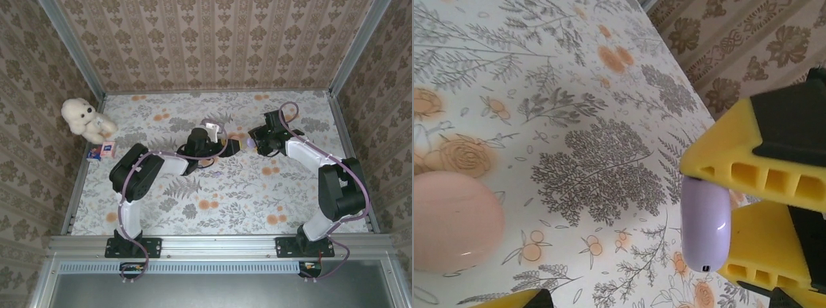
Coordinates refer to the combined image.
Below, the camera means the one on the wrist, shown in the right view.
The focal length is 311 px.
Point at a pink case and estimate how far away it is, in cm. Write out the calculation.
Location: (446, 221)
Opposite edges: (451, 172), (451, 271)
Size in pixels = 271 - 172 = 99 px
Actual size ≈ 4.7 cm
Distance = focal length · actual size / size in pixels = 311 · 4.7 / 99 = 14.8 cm
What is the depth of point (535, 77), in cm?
25.8
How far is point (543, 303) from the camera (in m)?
0.090
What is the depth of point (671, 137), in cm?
38.9
